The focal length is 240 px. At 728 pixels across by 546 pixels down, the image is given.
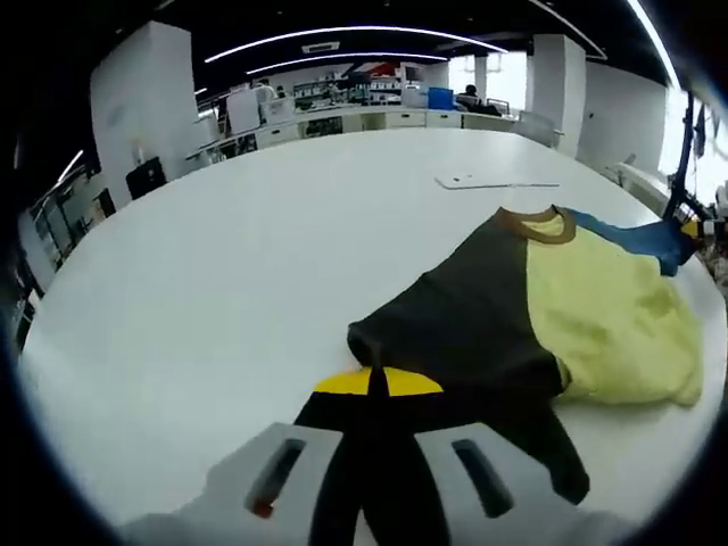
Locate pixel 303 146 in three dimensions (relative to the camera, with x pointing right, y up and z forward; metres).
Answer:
(-0.220, 0.376, 0.653)

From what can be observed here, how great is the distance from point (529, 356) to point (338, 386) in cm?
11.5

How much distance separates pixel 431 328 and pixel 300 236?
176 mm

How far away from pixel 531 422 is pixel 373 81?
6284mm

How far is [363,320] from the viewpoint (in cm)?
15.4

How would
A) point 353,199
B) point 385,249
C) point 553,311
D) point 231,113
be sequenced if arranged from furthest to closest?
point 231,113 > point 353,199 > point 385,249 > point 553,311

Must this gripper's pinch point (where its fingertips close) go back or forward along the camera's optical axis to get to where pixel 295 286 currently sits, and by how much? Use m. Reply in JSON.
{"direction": "forward", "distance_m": 0.070}

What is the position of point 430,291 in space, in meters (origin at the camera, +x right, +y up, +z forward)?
(0.041, -0.017, 0.170)

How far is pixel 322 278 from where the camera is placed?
0.200 m

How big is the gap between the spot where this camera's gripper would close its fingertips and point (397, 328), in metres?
0.029

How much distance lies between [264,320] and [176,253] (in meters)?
0.225

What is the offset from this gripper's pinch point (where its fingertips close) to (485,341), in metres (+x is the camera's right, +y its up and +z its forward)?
(0.073, 0.004, 0.012)

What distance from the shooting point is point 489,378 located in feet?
0.380

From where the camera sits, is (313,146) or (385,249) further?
(313,146)

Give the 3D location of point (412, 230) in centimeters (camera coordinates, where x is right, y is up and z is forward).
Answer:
(4.0, 3.9, 24.8)

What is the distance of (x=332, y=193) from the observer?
33.6 centimetres

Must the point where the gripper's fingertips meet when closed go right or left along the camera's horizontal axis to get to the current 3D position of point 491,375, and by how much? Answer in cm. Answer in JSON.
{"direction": "right", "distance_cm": 7.0}

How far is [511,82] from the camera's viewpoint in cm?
341.1

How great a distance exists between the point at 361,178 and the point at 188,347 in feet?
1.130

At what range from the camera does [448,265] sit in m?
0.194

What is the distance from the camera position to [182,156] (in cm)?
150.6

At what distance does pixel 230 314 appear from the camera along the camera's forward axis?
17.2cm

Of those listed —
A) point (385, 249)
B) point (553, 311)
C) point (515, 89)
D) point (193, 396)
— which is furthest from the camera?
point (515, 89)

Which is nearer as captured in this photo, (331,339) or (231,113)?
(331,339)

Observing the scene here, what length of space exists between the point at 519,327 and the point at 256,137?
2.164 meters

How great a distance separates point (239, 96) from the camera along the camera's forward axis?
1377 millimetres

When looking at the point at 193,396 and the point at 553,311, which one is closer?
the point at 193,396
